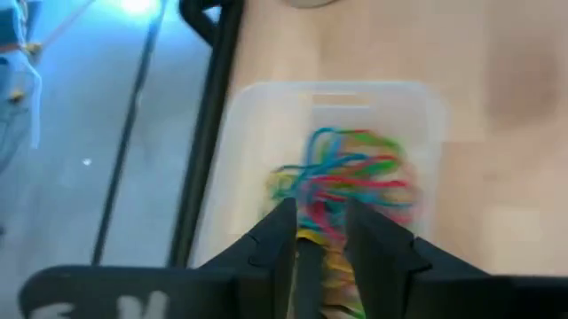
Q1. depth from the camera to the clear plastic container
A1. Around 28.5 cm.

